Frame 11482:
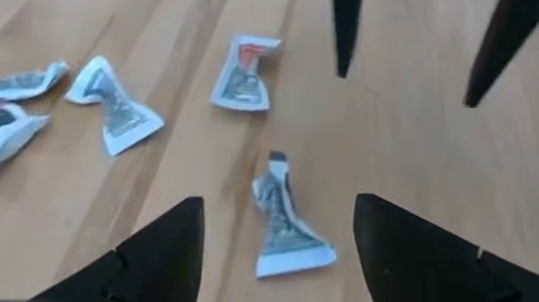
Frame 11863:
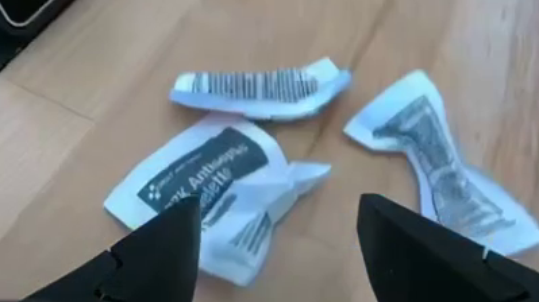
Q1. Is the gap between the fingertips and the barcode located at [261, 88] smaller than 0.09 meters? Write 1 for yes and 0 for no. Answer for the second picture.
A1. 1

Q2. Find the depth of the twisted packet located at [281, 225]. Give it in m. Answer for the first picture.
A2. The depth is 0.195 meters.

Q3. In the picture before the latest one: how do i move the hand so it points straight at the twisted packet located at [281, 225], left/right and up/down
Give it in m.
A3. Move 0.009 meters to the right and 0.051 meters down to align with the twisted packet located at [281, 225].

